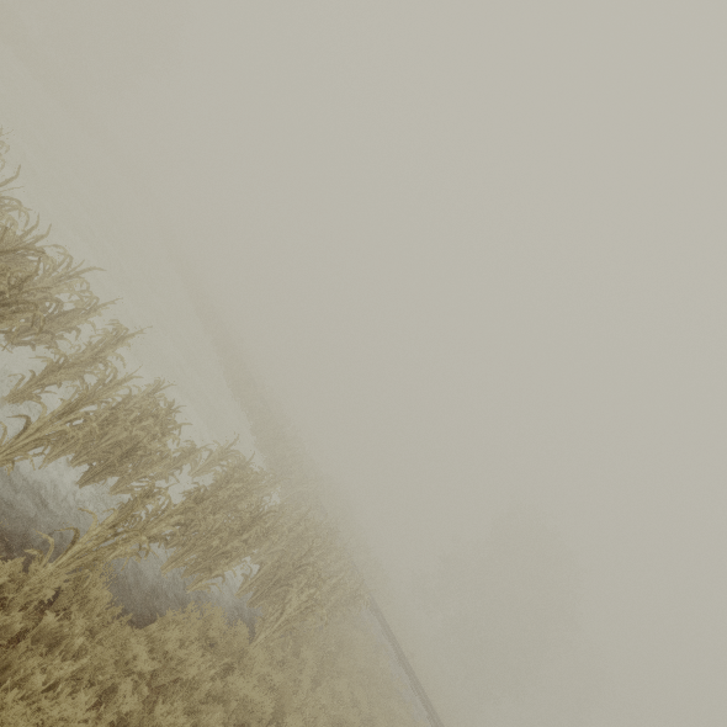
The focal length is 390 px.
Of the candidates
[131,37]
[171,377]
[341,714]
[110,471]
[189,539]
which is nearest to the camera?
[110,471]

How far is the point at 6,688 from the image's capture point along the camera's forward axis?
3549mm

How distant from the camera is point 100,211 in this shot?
25.3 metres

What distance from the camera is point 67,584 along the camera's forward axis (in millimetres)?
4365

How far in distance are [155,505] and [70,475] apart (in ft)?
5.72

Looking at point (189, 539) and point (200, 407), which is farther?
point (200, 407)

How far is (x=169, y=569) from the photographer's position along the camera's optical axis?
7074mm

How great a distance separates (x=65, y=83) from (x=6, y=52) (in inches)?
344

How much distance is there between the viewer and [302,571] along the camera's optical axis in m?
9.63

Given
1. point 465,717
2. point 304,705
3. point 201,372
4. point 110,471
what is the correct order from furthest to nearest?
point 465,717
point 201,372
point 304,705
point 110,471

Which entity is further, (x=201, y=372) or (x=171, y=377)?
(x=201, y=372)

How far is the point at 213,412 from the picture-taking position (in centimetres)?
1976

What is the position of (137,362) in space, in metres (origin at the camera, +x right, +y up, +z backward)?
(-7.94, 0.03, -14.03)

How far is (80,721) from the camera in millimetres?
3716

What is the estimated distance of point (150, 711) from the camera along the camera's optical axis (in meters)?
5.01

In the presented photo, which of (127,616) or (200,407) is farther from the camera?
(200,407)

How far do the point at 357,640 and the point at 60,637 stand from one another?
1336 centimetres
